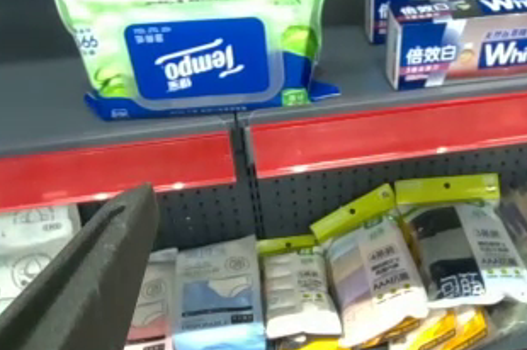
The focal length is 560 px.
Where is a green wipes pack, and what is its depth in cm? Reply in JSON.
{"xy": [198, 38], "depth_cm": 39.1}
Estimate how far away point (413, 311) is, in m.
0.71
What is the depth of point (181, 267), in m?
0.81
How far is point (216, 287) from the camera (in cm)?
78.5
